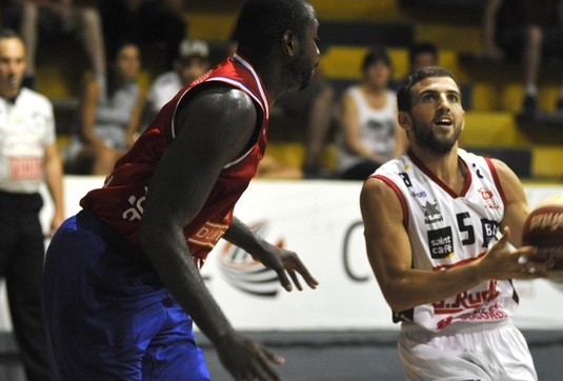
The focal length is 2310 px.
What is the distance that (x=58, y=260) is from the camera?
6585mm

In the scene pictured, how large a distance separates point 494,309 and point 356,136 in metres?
10.1

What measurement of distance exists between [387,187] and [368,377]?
27.3ft

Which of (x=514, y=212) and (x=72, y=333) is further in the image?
(x=514, y=212)

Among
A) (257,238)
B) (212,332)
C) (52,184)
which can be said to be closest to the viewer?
(212,332)

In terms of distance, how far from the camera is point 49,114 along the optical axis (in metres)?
14.5

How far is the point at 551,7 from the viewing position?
891 inches

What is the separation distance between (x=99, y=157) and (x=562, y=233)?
377 inches

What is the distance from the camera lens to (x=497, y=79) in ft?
76.6

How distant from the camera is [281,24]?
6148 mm

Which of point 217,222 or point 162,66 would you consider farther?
point 162,66

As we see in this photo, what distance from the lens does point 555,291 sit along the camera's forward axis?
16727mm

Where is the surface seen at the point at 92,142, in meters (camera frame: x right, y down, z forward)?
(-1.42, -0.36, 17.31)

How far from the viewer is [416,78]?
8350 mm

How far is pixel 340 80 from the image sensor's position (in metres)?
21.5

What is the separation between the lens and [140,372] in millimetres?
6479

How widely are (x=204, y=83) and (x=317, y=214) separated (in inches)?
392

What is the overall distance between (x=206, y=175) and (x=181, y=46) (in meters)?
12.3

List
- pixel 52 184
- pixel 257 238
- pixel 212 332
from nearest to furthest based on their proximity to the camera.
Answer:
pixel 212 332
pixel 257 238
pixel 52 184

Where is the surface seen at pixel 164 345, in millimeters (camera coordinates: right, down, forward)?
(-333, 443, 6601)

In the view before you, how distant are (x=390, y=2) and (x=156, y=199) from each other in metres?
18.7

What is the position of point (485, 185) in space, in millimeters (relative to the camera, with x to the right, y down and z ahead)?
(731, -17, 8294)

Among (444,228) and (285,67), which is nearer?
(285,67)
